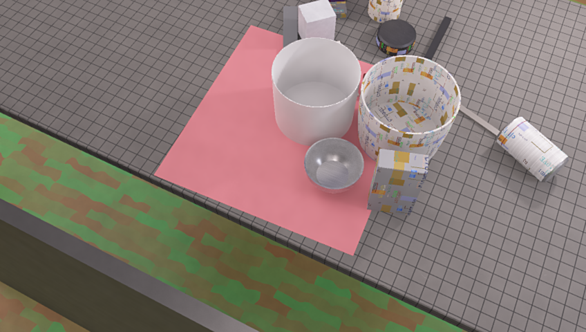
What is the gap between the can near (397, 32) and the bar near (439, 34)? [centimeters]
3
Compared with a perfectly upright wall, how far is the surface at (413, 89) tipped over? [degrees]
4
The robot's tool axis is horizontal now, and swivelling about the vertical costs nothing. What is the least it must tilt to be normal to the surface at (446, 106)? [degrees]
3
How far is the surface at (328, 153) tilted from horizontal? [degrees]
49
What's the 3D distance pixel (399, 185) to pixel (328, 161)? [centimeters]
19
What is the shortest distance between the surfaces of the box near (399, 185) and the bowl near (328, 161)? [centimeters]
2
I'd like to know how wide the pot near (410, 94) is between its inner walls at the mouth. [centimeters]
17
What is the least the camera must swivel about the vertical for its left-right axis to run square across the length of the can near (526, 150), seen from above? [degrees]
37
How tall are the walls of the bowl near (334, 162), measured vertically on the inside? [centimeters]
4
